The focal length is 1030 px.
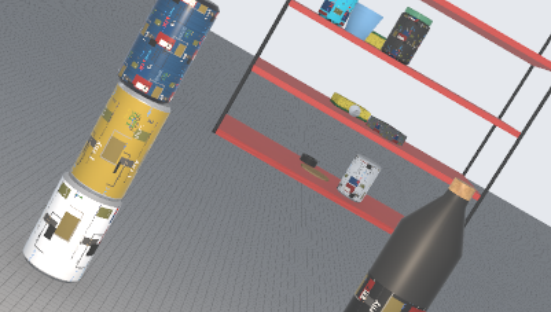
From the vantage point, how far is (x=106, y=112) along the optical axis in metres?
1.123

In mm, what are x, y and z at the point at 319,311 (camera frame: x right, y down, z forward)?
(69, 244, 1617)

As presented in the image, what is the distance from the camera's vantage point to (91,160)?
112.1cm

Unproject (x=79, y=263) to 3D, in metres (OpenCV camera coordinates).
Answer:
(-0.222, 0.121, 1.148)

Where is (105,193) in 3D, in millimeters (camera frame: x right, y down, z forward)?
(-188, 41, 1127)

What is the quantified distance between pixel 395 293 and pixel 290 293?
0.383 m

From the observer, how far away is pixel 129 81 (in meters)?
1.106

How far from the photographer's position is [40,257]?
3.727 ft

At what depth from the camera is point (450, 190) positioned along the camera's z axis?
1277mm

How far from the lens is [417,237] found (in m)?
1.256

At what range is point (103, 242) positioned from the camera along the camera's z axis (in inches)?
53.41

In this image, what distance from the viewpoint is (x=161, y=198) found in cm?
172.8

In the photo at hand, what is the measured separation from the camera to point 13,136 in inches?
62.45
